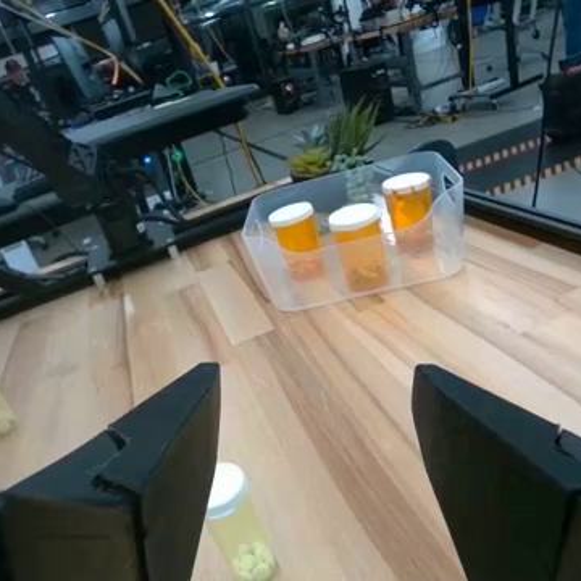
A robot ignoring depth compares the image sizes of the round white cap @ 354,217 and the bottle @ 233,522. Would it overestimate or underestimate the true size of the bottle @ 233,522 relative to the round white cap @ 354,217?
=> overestimate
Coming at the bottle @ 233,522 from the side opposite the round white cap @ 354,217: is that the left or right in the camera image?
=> left
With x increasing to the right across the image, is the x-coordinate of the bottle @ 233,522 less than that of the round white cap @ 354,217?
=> yes
